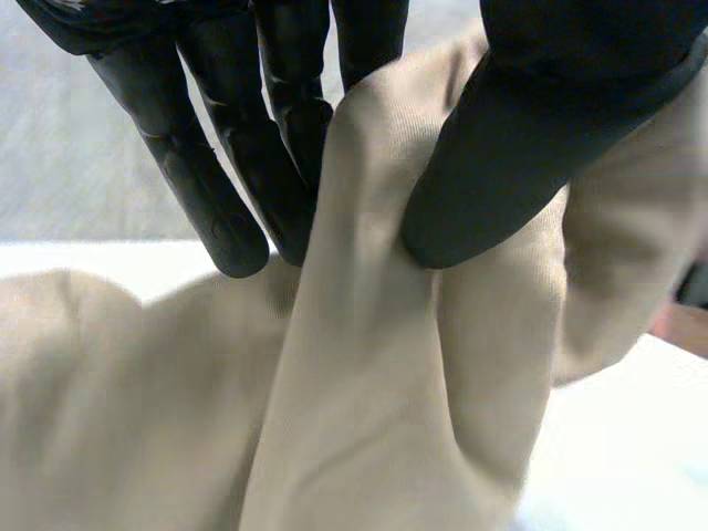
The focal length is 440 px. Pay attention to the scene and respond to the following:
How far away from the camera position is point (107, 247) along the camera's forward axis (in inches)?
25.55

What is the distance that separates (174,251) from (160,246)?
3.5 centimetres

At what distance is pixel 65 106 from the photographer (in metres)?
0.58

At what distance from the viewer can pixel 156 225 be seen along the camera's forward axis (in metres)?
0.70

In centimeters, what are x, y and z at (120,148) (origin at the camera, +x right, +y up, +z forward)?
(-34.5, 17.7, 63.2)

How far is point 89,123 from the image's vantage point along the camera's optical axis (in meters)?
0.60

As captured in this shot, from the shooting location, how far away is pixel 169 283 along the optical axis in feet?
1.83

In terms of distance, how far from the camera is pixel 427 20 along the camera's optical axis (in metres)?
0.83

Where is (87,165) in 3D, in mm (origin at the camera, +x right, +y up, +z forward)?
(-383, 149, 618)

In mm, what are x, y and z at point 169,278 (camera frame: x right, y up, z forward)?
(-244, -12, 571)

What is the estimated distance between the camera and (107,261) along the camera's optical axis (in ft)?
1.95

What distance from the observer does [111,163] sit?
0.63 metres

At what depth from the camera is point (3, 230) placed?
1.940 feet
